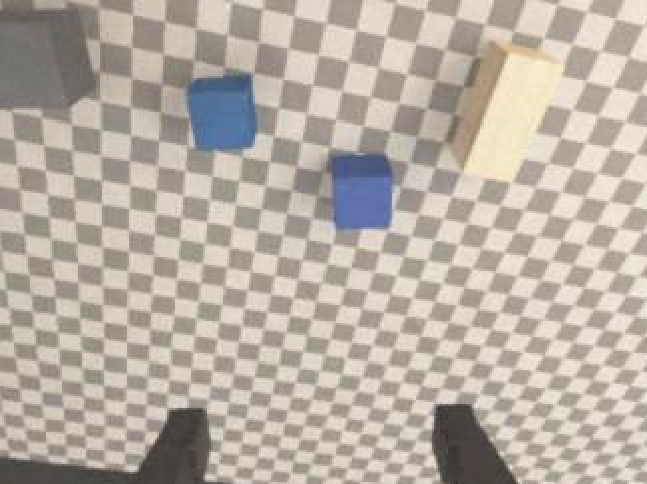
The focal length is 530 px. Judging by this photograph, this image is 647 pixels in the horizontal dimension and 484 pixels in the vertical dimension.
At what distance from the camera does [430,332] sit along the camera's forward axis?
1.694 ft

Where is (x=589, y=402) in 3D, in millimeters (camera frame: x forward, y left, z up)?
(571, -288, -174)

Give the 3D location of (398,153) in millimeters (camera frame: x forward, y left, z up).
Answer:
(420, -59, 69)

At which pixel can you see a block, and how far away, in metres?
(362, 191), 0.389 metres

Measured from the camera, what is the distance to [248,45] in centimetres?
37.6

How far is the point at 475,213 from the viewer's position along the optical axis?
0.449m

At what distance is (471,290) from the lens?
490 millimetres

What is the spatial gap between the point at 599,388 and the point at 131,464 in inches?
20.89

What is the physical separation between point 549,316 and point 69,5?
18.60 inches

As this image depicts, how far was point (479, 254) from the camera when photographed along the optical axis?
1.541ft

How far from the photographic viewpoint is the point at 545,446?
1.999 feet

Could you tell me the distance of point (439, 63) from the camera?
0.384 meters

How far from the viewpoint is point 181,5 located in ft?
1.188
